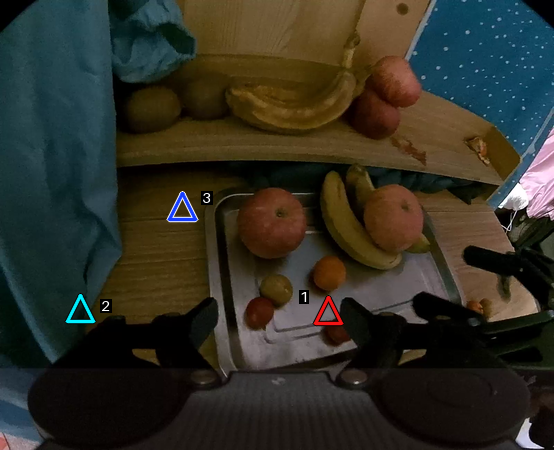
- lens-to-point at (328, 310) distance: 9.6 inches
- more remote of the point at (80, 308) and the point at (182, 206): the point at (182, 206)
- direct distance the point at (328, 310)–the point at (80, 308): 9.5 inches
